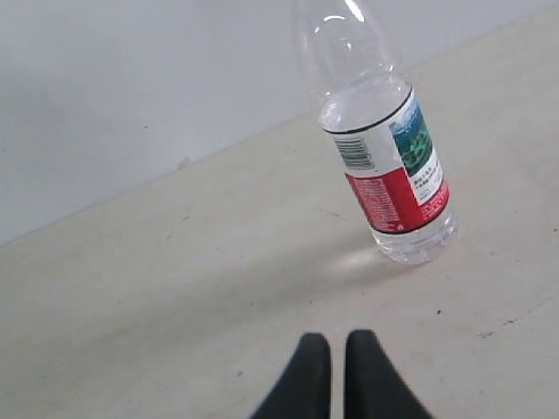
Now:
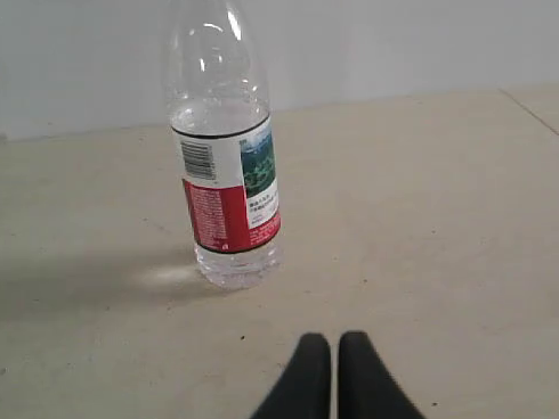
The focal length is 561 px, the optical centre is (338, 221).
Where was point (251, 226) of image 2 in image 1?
[420, 202]
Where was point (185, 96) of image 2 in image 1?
[326, 94]
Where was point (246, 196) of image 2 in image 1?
[409, 175]
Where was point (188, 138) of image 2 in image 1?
[340, 135]
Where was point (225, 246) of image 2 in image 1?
[400, 227]
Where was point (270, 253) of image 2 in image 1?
[446, 221]
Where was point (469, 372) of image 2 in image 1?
out of view
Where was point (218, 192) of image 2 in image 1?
[381, 179]
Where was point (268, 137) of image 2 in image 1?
[416, 111]
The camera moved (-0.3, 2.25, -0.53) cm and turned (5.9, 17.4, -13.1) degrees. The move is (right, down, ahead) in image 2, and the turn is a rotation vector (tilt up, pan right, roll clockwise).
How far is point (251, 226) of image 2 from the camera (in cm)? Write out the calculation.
Match in image 1: (420, 202)
Lens distortion: small
Without the rotation = (420, 202) rotated by (-5.9, -17.4, 13.1) degrees = (245, 259)
Disparity in y = 259 - 226 = 33 px
Pixels from centre = 259 - 221 = 38 px
Depth = (focal length × move down - pixels from centre × move ahead) / disparity = (561 × 2.25 - 38 × (-0.53)) / 33 = (1262.25 - (-20.14)) / 33 = 1282.39 / 33 = 38.9 cm
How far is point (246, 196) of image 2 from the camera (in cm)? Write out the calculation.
Match in image 1: (409, 175)
Lens distortion: small
Without the rotation = (409, 175) rotated by (-5.9, -17.4, 13.1) degrees = (241, 230)
Disparity in y = 230 - 196 = 34 px
Pixels from centre = 230 - 221 = 9 px
Depth = (focal length × move down - pixels from centre × move ahead) / disparity = (561 × 2.25 - 9 × (-0.53)) / 34 = (1262.25 - (-4.77)) / 34 = 1267.02 / 34 = 37.3 cm
